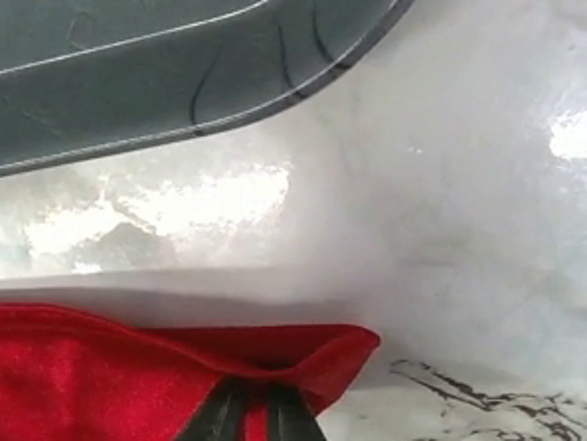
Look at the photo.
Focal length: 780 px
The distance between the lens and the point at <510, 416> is 146 millimetres.
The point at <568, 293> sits 132 millimetres from the camera.
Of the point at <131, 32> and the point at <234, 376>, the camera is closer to the point at <131, 32>.
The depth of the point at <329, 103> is 125 millimetres.
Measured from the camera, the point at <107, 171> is 138 millimetres away.
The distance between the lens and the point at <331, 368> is 143 millimetres.
